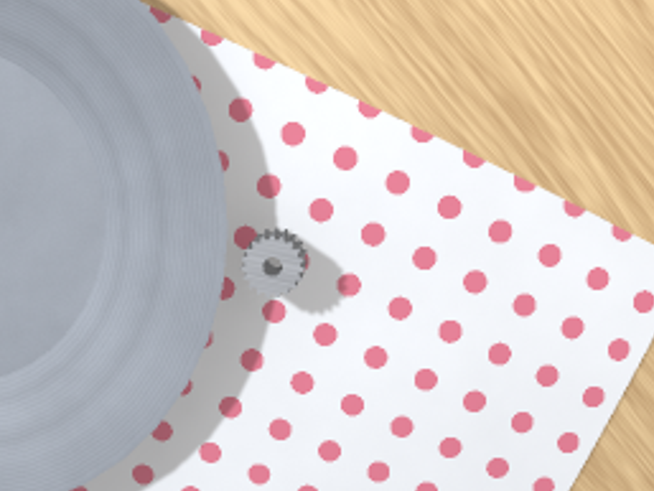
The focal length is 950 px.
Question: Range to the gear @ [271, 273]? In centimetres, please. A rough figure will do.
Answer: 36 cm

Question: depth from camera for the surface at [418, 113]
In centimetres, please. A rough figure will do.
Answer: 36 cm

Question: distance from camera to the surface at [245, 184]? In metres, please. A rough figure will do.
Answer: 0.37 m

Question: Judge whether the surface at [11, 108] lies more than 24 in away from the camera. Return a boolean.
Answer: False

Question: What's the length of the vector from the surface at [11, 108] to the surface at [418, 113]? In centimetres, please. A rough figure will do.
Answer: 16 cm

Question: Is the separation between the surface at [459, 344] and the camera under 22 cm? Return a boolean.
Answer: False

